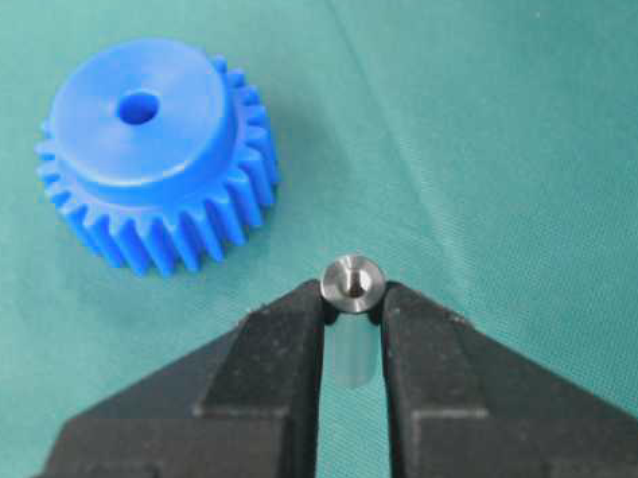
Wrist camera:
The silver shaft at [354, 283] has a depth from the camera of 144 millimeters.
In this image, the depth of the point at [257, 20] is roughly 363 millimeters.
The camera depth at the point at [528, 6] is 352 millimeters.
The direct distance between the point at [257, 20] and the silver shaft at [354, 283] works out to 241 millimeters.
